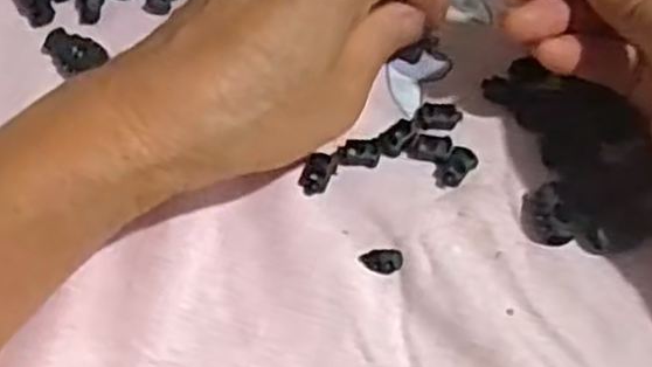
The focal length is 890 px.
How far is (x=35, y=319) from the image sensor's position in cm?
31.4

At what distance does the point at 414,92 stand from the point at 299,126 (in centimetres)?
8.0

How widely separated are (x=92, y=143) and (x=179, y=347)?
0.272 feet

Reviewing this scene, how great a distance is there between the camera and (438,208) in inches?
13.17

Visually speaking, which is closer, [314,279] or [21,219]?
[21,219]

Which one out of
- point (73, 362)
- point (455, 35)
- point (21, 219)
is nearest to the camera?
point (21, 219)

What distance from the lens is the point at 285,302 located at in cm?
32.0

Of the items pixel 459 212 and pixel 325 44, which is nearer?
pixel 325 44

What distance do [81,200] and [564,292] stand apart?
6.78 inches

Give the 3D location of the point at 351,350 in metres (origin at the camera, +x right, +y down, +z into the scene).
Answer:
(0.009, 0.058, 0.312)

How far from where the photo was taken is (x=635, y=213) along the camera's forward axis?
32.6 centimetres

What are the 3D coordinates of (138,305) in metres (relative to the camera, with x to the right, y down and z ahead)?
(-0.067, 0.044, 0.318)

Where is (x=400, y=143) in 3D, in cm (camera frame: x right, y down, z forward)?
(2.9, -1.6, 34.3)

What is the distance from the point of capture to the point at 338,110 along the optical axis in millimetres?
305

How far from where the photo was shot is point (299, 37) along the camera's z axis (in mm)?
285

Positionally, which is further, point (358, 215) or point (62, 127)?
point (358, 215)

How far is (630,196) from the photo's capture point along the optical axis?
32.7cm

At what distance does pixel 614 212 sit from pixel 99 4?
220 mm

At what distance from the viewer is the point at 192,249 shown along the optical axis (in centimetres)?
32.8

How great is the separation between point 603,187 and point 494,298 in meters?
0.06

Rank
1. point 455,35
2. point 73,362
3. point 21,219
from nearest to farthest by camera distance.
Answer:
point 21,219 → point 73,362 → point 455,35

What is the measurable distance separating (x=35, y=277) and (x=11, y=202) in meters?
0.03

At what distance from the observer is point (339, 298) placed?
320mm
